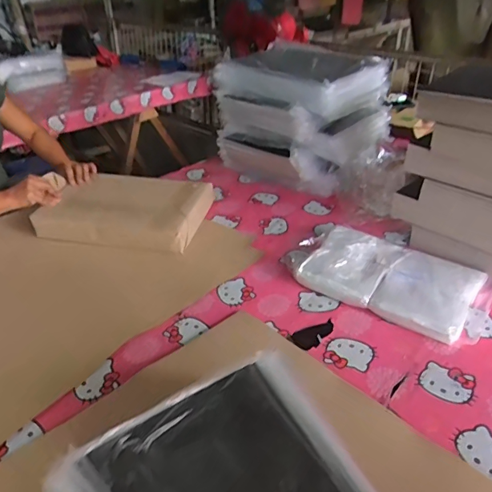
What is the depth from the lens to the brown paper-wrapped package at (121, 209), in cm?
112.8
